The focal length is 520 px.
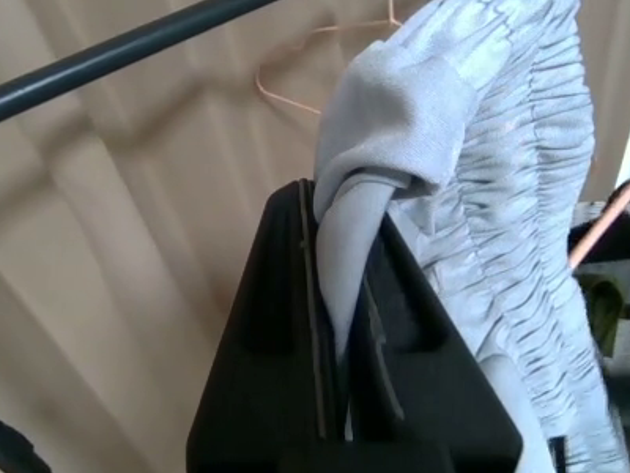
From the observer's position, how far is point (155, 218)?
68.7cm

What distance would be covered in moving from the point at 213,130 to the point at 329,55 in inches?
8.06

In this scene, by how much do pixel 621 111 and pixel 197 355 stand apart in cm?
117.8

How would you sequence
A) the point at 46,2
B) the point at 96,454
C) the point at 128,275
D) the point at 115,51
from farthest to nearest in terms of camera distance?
the point at 96,454 → the point at 128,275 → the point at 46,2 → the point at 115,51

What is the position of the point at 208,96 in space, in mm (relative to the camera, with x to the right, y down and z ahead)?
(-135, -179, 650)

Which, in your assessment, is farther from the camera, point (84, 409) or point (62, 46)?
point (84, 409)

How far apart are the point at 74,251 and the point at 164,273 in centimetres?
12.1

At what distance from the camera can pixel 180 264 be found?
74.7 cm

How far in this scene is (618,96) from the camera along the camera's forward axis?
4.178ft

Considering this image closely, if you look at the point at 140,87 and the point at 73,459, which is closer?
the point at 140,87

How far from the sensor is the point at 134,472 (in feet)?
3.15

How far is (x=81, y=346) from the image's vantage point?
29.85 inches

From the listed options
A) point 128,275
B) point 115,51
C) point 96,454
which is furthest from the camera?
point 96,454

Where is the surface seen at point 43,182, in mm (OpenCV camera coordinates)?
(-320, -65, 591)

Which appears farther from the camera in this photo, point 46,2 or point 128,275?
point 128,275

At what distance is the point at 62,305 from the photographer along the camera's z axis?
2.308 ft

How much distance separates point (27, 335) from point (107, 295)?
0.12m

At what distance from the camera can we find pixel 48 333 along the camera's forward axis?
716 millimetres

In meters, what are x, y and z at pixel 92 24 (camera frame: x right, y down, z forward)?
(-0.243, -0.232, 0.543)

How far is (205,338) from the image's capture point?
0.85 metres

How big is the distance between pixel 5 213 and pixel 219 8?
0.38 metres

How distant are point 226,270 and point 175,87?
0.30 meters

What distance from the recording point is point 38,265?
0.65 meters
